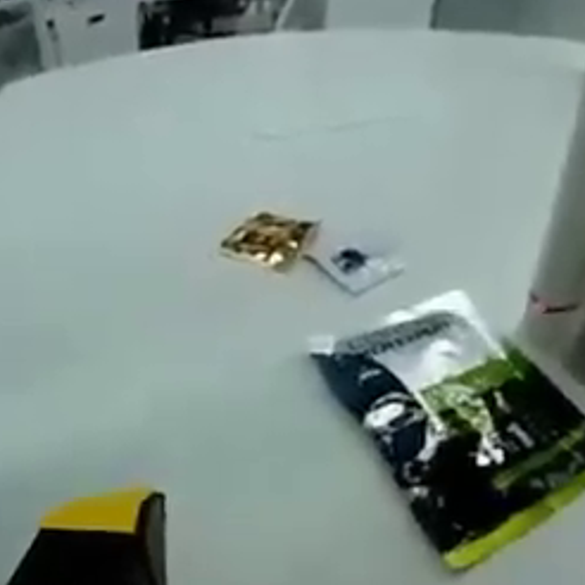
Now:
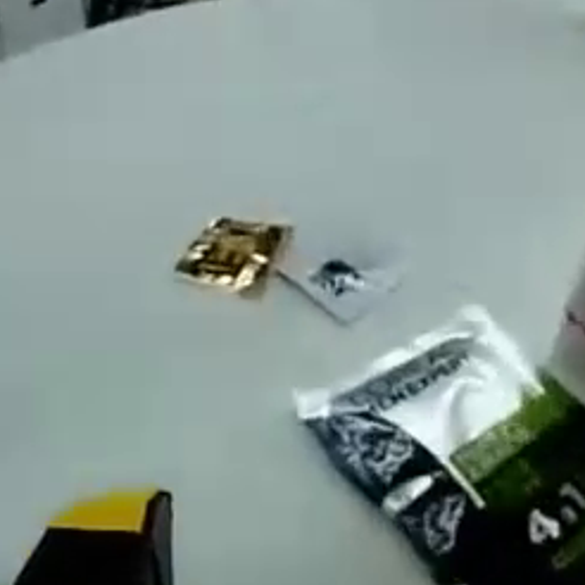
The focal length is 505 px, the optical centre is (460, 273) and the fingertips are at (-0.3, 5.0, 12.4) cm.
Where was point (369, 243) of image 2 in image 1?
[382, 238]
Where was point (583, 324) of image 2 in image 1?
[543, 303]
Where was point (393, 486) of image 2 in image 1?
[374, 407]
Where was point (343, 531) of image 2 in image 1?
[329, 437]
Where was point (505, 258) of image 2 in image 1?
[490, 257]
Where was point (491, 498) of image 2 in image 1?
[449, 424]
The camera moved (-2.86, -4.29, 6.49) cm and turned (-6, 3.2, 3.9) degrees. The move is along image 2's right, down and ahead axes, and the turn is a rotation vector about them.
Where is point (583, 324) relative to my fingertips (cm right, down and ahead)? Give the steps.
Match in image 1: (543, 303)
Lens distortion: small
Without the rotation = (543, 303) rotated by (6, -3.2, -3.9) degrees = (514, 245)
Disparity in y = 245 − 324 = -79 px
Pixels from centre = 245 − 273 = -28 px
Depth = (focal length × move down − pixels from centre × move ahead) ÷ disparity = (505 × (-4.29) − (-28) × 6.49) ÷ (-79) = (-2166.45 − (-181.72)) ÷ (-79) = -1984.73 ÷ (-79) = 25.1 cm
Right of the camera ≈ 6.3 cm
Down from the camera ≈ 2.6 cm
Offset = (right, down, depth) − fingertips = (6.3, 2.6, 25.1) − (-0.3, 5.0, 12.4) = (6.6, -2.4, 12.7) cm
If I closed now, would that point be between the fingertips? no
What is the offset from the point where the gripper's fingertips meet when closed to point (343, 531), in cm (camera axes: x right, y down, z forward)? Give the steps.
Match in image 1: (329, 437)
Lens distortion: too large to triangulate
Depth by eye ≈ 18.5 cm
Right of the camera ≈ -4.8 cm
Down from the camera ≈ 10.7 cm
Offset = (right, down, depth) − fingertips = (-4.8, 10.7, 18.5) − (-0.3, 5.0, 12.4) = (-4.5, 5.7, 6.1) cm
If I closed now, would that point be between the fingertips? no
